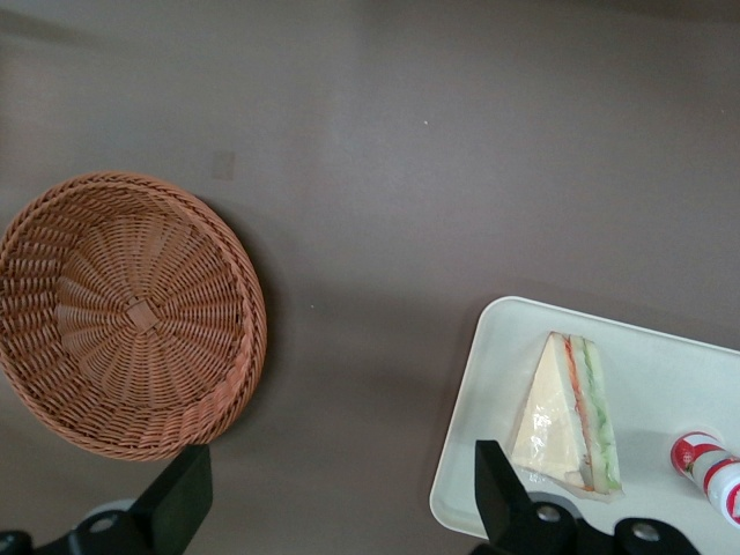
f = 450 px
**Is the separation between the basket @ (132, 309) and the tool tip below 200 mm?
[a] Yes [b] No**
b

**Fingertips: closer than 270 mm to the tray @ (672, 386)?
[a] No [b] Yes**
a

